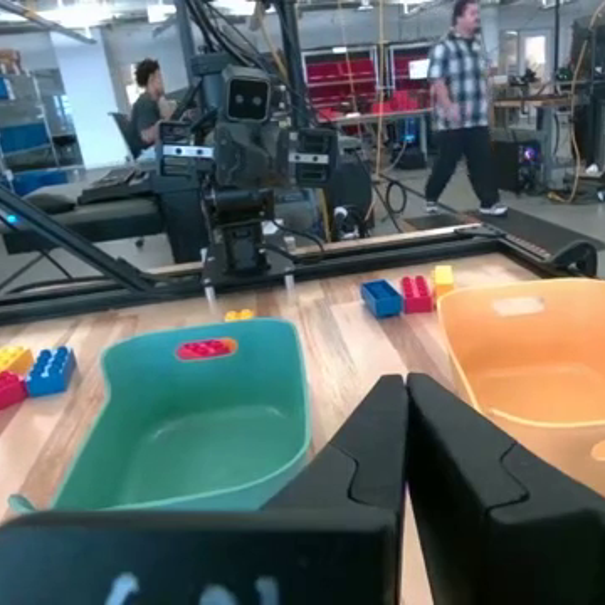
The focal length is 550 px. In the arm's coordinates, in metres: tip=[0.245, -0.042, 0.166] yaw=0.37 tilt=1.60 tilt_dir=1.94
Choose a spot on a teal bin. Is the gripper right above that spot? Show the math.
Teal bin: at (195, 446)
Going straight down, the gripper lands: below the picture
Gap right in the picture ≈ -0.145 m
Gap up in the picture ≈ 0.253 m
Picture right, in the arm's axes = (cos(yaw), sin(yaw)) = (cos(0.37), sin(0.37)) = (0.932, 0.362)
Picture up, in the arm's axes = (-sin(yaw), cos(yaw)) = (-0.362, 0.932)
Move = gap right × picture right + gap up × picture up = -0.145 × (0.932, 0.362) + 0.253 × (-0.362, 0.932) = (-0.227, 0.183) m
Goal = tip + move = (0.245, -0.042) + (-0.227, 0.183) = (0.018, 0.141) m
Length of the move = √((-0.227)² + 0.183²) = 0.292 m
Lined up (within 0.02 m)? 0.292 ≥ 0.02, so no
